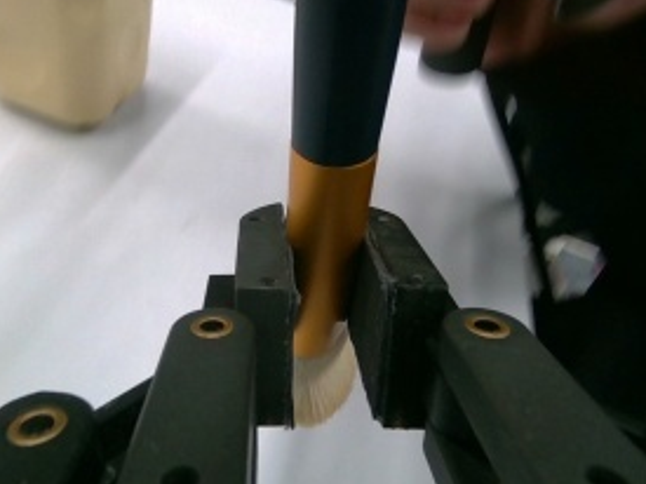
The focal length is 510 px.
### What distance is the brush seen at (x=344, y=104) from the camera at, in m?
0.074 m

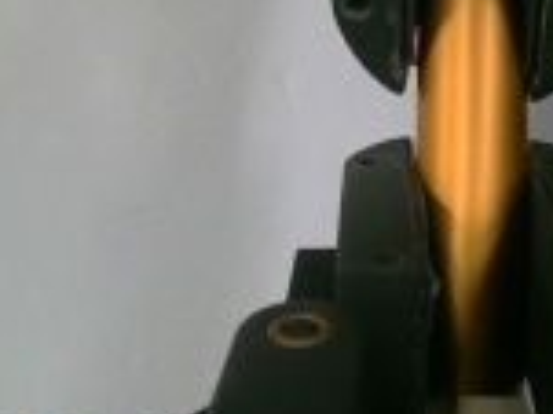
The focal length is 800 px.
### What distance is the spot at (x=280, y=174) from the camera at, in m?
0.194 m

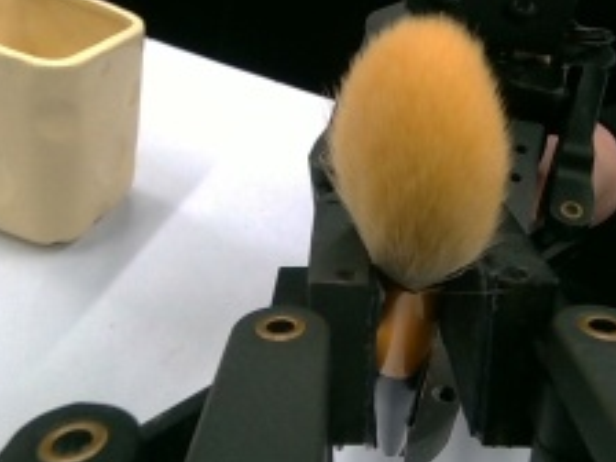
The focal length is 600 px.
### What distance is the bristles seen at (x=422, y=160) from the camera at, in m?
0.075 m

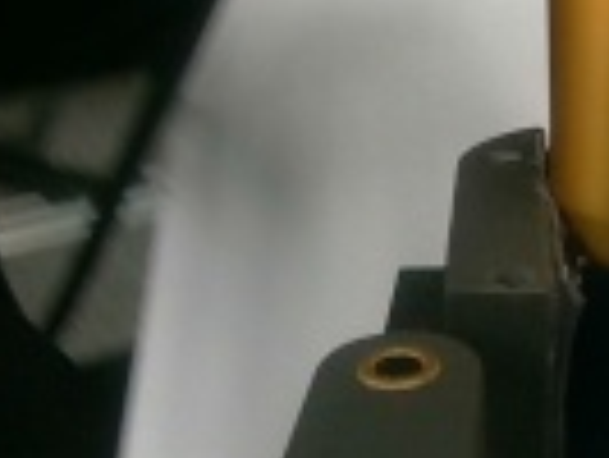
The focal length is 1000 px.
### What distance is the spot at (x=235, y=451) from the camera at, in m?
0.267 m

